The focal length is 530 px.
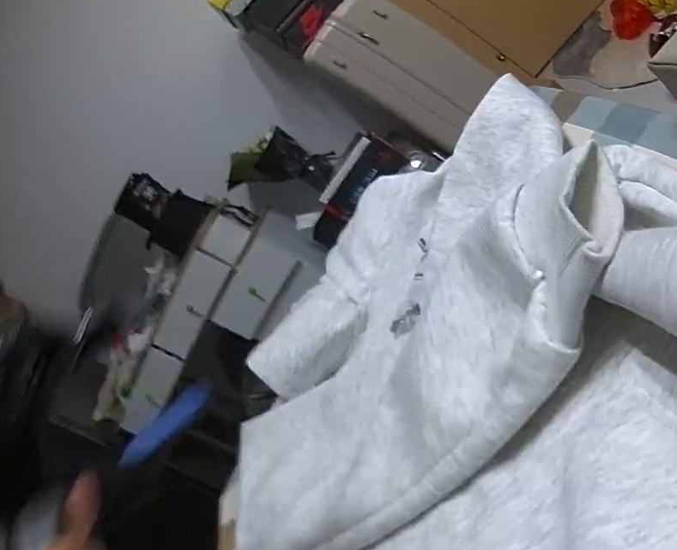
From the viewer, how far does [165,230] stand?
174.6cm

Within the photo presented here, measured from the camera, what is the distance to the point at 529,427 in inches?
9.62

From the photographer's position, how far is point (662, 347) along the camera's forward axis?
0.19 metres

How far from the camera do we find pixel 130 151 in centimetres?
204.0

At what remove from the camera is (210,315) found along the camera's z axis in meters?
1.80

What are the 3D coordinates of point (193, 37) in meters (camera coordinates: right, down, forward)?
(-0.596, -0.976, 1.903)

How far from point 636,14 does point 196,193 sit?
1.73 meters

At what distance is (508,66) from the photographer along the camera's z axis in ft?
6.37

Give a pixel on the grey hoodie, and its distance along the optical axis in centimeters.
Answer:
[495, 510], 22.8 centimeters

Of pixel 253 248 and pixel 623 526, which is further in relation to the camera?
pixel 253 248

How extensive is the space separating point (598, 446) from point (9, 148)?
2509 mm

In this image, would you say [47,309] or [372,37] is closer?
[372,37]

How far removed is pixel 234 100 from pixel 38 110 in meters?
0.89

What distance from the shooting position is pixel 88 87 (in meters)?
1.95

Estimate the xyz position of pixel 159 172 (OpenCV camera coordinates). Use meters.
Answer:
(-0.738, -0.451, 2.071)

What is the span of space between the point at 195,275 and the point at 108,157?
766 millimetres

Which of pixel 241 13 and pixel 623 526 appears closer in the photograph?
pixel 623 526

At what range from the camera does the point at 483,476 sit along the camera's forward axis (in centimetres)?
25.5
